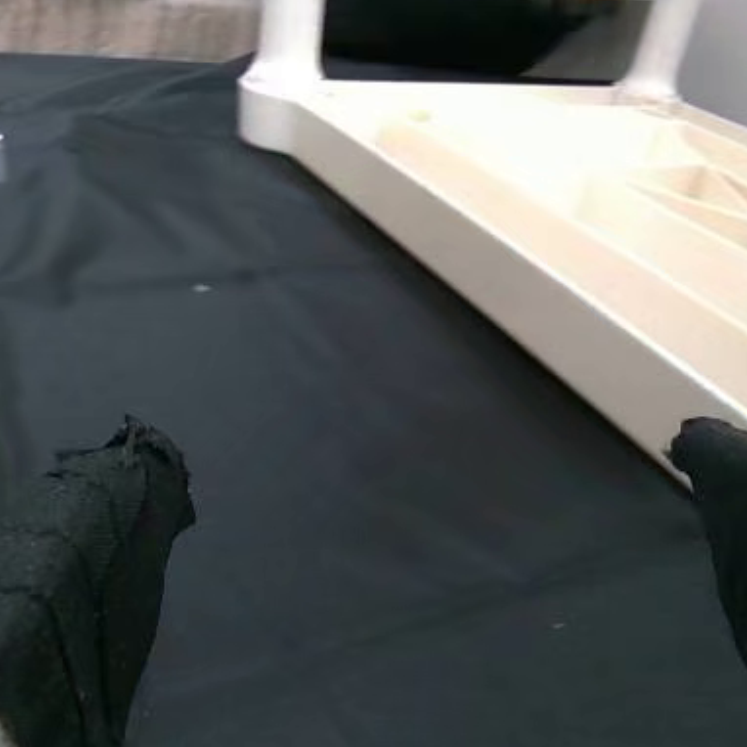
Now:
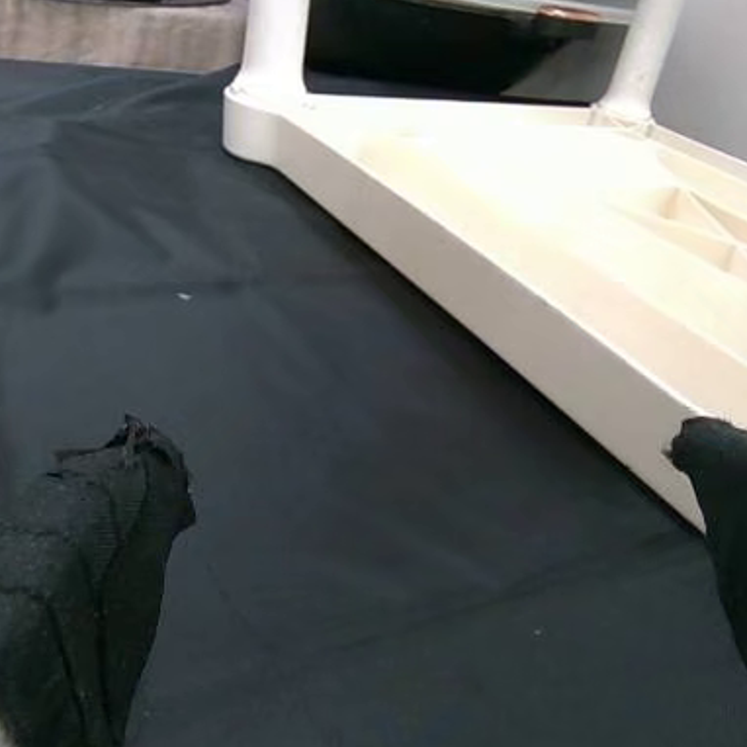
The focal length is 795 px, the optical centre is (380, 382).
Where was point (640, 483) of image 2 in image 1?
[664, 472]
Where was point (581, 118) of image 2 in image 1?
[604, 97]
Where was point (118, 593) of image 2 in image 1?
on the gripper
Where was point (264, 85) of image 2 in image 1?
[280, 72]
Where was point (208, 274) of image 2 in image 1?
[224, 265]
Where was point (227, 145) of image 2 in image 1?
[243, 135]
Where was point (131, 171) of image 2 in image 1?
[148, 162]
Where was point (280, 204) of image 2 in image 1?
[297, 192]
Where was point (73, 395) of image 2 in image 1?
[89, 390]
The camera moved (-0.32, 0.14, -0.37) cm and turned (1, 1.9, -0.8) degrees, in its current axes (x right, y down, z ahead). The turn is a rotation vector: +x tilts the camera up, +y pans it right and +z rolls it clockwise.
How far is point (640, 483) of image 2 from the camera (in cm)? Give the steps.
In image 1: (664, 472)
Lens distortion: small
Without the rotation = (664, 472) rotated by (-1, -1.9, 0.8) degrees = (634, 489)
Disparity in x = 634 - 640 = -6 px, too small to triangulate
Depth by eye: about 26.9 cm
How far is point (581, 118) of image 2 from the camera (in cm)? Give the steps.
In image 1: (604, 97)
Lens distortion: small
Without the rotation = (604, 97) rotated by (-1, -1.9, 0.8) degrees = (578, 118)
Disparity in x = 578 - 581 = -3 px, too small to triangulate
Depth by eye: about 60.5 cm
